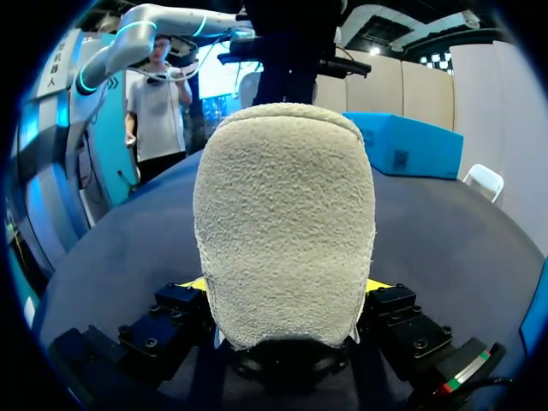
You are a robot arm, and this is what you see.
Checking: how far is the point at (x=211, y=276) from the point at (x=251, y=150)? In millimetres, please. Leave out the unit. 49
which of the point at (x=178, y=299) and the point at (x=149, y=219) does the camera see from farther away point at (x=149, y=219)
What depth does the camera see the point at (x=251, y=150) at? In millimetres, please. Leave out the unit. 57
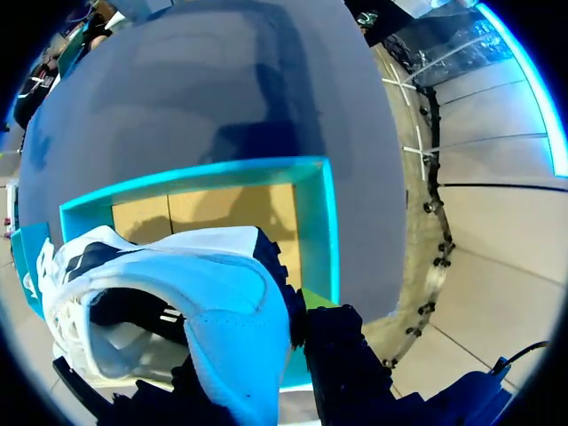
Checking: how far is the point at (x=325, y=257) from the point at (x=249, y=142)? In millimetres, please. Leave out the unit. 214
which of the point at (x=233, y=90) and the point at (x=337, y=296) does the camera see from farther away point at (x=233, y=90)
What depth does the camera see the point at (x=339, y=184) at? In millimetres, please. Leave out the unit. 311
